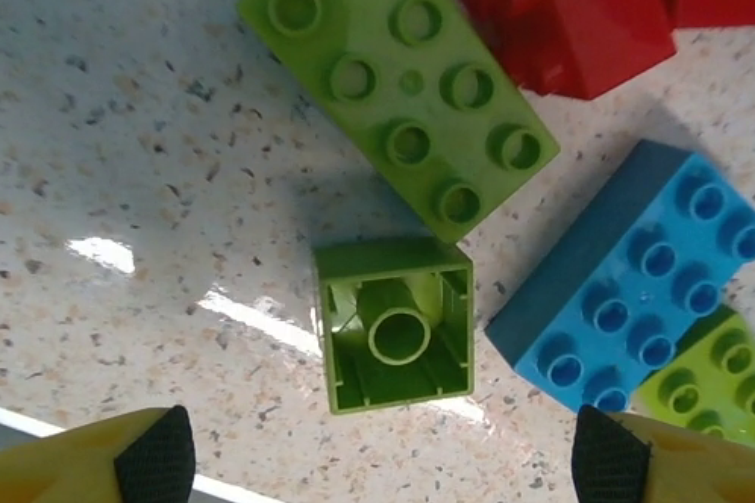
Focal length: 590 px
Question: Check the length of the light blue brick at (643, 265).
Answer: about 6.2 cm

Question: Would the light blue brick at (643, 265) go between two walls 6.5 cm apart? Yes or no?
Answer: yes

